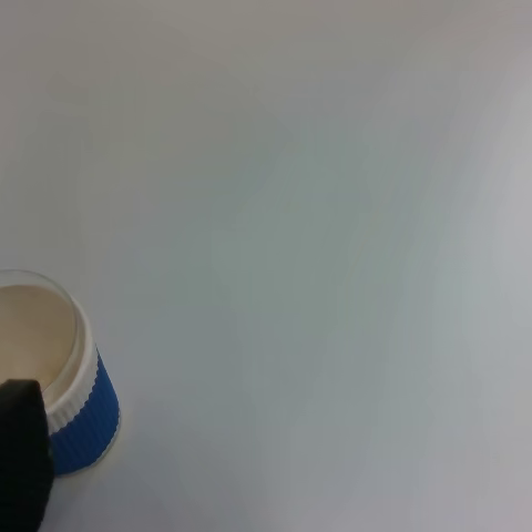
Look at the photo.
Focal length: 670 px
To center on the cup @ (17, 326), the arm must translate left.
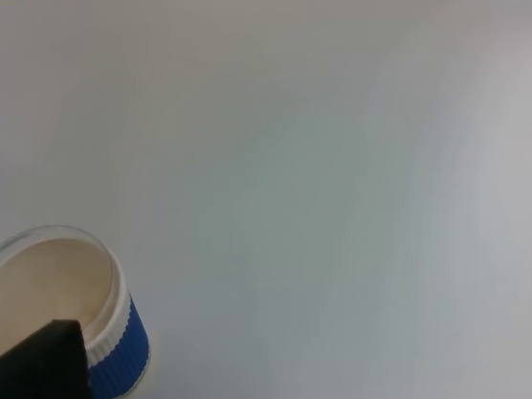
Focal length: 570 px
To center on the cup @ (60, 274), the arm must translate left.
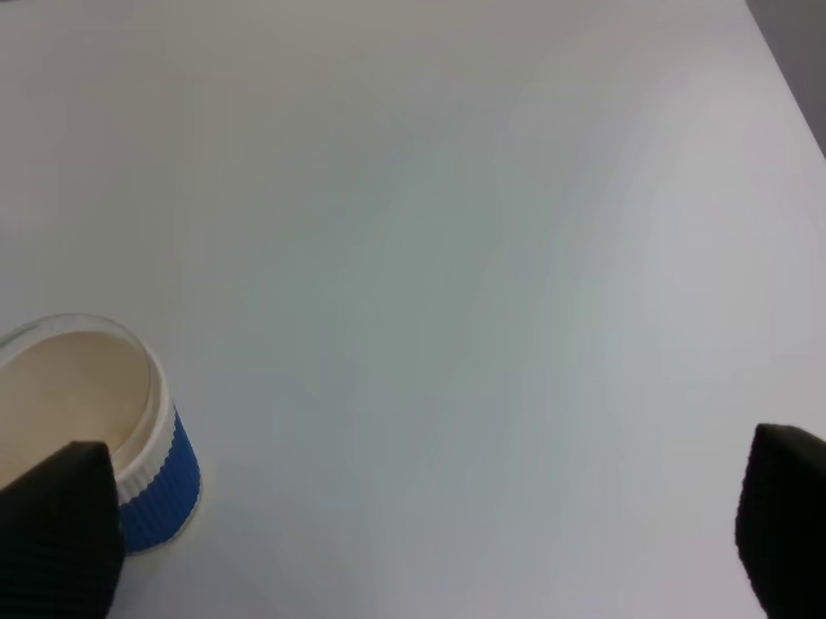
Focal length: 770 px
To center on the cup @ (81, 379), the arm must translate left.
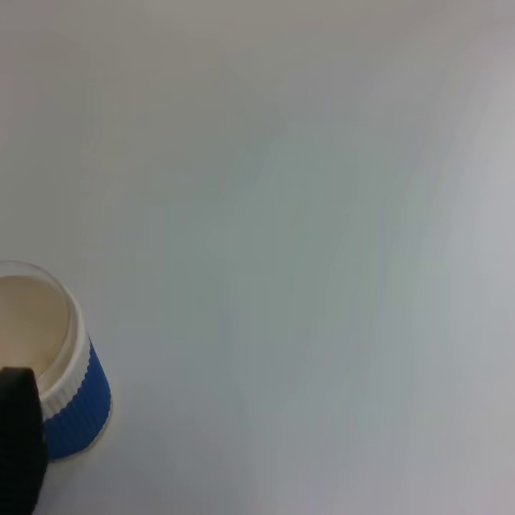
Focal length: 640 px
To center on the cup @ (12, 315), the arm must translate left.
